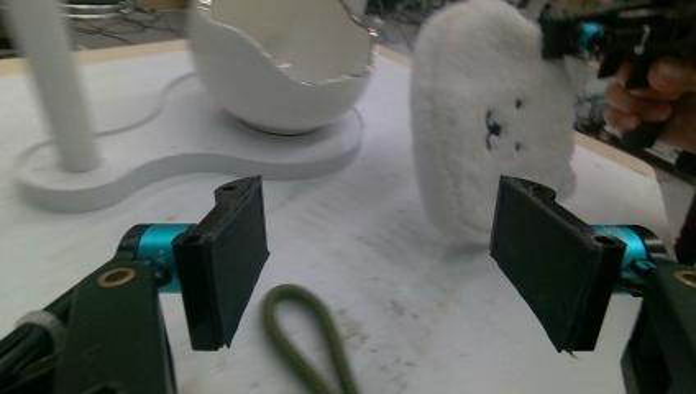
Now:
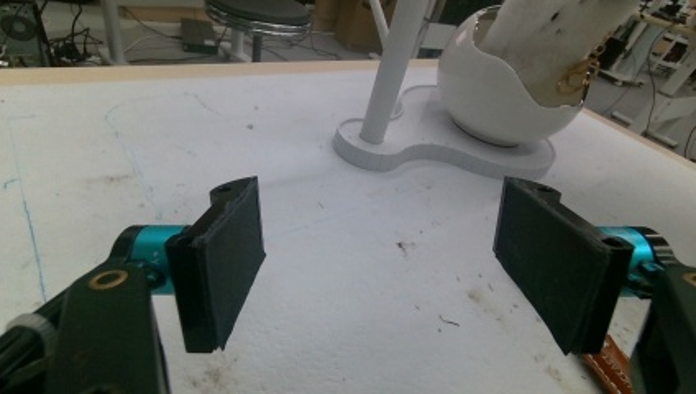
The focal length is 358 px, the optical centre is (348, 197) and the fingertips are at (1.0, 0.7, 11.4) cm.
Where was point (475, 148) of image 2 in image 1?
[254, 146]
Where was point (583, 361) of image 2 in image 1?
out of view
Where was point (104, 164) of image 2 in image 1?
out of view
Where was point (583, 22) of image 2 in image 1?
out of view
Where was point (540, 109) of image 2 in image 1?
[314, 87]
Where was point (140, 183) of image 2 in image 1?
out of view
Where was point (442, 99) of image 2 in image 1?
[207, 89]
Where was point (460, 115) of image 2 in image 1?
[232, 107]
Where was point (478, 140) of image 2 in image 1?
[265, 133]
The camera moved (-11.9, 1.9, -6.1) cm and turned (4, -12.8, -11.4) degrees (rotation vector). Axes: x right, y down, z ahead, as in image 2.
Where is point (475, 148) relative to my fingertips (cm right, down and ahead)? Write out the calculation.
Match in image 1: (254, 146)
Lens distortion: small
With the camera's turn undone = (254, 146) rotated by (-4, 12.8, 11.4) degrees = (345, 163)
Disparity in x = 345 - 475 = -130 px
Pixels from centre = 345 - 348 = -3 px
Depth = (focal length × move right - pixels from centre × move ahead) / disparity = (358 × (-11.9) - (-3) × (-6.1)) / (-130) = (-4260.2 - 18.3) / (-130) = -4278.5 / (-130) = 32.9 cm
Right of the camera = (x - centre x) × depth / focal length = (475 - 348) × 32.9 / 358 = 11.7 cm
Down from the camera = (y - centre y) × depth / focal length = (148 - 197) × 32.9 / 358 = -4.5 cm
From the fingertips = (right, down, depth) - fingertips = (11.7, -4.5, 32.9) - (1.0, 0.7, 11.4) = (10.7, -5.2, 21.5) cm
If I closed now, would that point be between the fingertips? no
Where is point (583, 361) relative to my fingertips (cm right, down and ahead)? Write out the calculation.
Match in image 1: out of view, so can't triangulate
Depth by eye ≈ 18.7 cm
Right of the camera ≈ 12.5 cm
Down from the camera ≈ 8.7 cm
From the fingertips = (right, down, depth) - fingertips = (12.5, 8.7, 18.7) - (1.0, 0.7, 11.4) = (11.5, 8.0, 7.3) cm
If I closed now, would that point be between the fingertips? no
